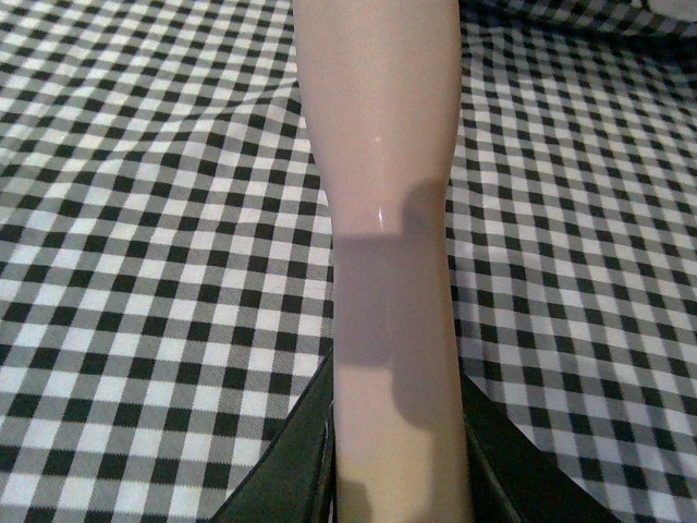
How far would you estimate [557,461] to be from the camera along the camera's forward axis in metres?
0.20

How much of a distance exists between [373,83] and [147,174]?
20.0 centimetres

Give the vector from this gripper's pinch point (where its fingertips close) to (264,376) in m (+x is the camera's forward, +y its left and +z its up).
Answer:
(0.097, 0.046, -0.028)

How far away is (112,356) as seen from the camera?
192 mm

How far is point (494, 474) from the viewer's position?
0.213ft

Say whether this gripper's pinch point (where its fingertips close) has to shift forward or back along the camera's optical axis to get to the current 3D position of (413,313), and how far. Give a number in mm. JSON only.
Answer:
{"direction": "back", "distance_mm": 24}

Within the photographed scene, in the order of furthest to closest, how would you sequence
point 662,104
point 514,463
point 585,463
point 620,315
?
1. point 662,104
2. point 620,315
3. point 585,463
4. point 514,463

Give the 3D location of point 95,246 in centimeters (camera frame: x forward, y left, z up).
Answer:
(21.9, 12.9, 1.0)

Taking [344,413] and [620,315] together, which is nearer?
[344,413]

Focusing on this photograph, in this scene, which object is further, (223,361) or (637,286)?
(637,286)

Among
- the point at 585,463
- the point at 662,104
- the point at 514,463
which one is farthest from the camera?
the point at 662,104

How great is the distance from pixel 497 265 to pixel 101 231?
215mm

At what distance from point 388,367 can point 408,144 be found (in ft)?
0.14

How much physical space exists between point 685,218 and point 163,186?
334 mm

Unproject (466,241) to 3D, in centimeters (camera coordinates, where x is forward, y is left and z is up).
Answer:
(25.4, -6.9, 1.5)

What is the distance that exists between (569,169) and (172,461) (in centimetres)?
29.6

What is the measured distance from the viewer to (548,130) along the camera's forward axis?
0.32 m

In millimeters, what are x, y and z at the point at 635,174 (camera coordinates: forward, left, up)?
(306, -205, 65)

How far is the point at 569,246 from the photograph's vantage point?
26.1 centimetres

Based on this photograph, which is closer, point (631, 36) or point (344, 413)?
point (344, 413)

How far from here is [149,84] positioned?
0.29m

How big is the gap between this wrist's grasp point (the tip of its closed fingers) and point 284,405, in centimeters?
10.6

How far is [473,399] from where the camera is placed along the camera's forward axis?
0.264ft

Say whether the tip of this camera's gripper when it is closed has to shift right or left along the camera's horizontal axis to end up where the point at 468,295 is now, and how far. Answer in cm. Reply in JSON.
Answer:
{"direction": "right", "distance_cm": 5.7}

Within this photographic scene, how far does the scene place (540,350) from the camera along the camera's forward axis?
0.22 meters

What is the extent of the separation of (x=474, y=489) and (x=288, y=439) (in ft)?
0.11

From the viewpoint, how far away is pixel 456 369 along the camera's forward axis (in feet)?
0.26
